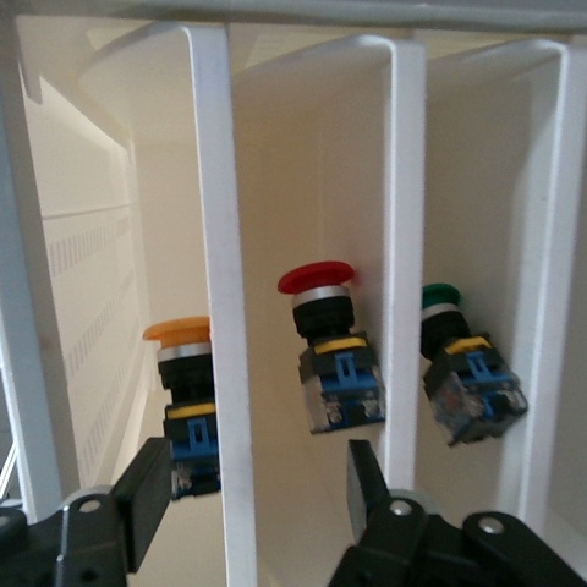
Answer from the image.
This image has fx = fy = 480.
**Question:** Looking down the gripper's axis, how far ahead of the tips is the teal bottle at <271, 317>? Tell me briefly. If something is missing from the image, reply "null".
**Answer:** null

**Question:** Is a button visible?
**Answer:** yes

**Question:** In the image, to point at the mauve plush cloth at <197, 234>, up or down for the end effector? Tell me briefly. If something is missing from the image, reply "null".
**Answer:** null

